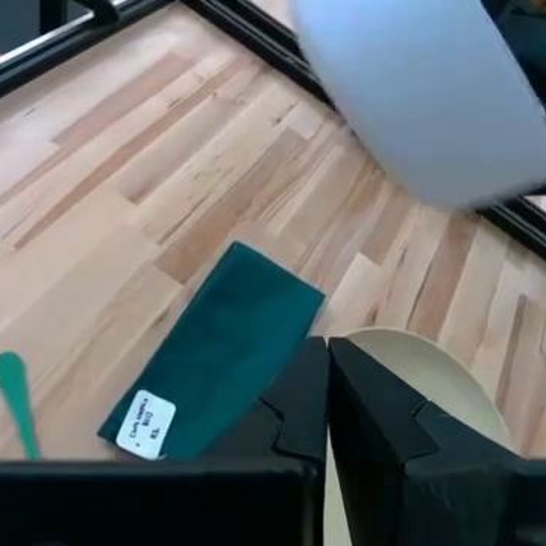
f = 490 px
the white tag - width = 3.4 cm
